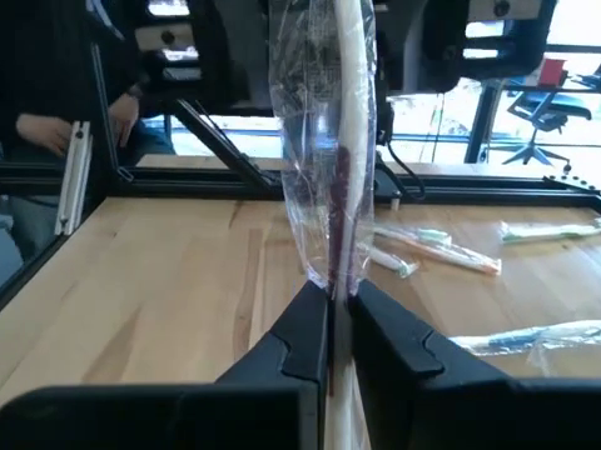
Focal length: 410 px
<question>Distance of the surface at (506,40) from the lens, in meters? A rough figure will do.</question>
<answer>about 0.17 m</answer>
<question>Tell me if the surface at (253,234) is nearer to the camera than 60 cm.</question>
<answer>yes</answer>
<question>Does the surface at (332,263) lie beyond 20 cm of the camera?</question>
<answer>no</answer>
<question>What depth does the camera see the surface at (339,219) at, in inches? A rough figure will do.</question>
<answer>about 4 in</answer>
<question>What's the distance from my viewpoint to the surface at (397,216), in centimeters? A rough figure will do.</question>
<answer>about 55 cm</answer>
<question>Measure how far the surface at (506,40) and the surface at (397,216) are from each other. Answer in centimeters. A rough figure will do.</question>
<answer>about 39 cm</answer>
